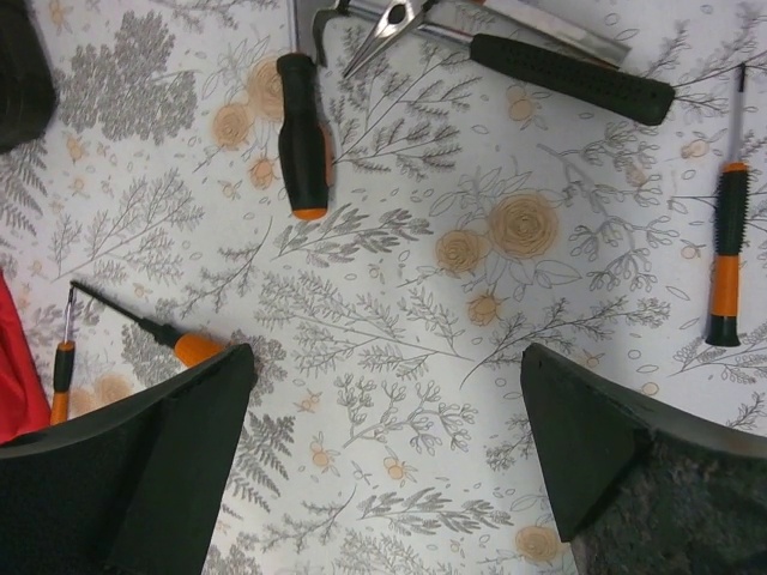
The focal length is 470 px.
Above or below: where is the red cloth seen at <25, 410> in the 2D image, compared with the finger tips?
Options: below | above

below

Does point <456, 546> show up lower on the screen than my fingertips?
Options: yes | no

yes

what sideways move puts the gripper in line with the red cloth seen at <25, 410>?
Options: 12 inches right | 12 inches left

12 inches left

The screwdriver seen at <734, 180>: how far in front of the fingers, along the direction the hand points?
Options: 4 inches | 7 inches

4 inches

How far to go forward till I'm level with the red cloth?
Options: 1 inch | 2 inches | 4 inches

4 inches

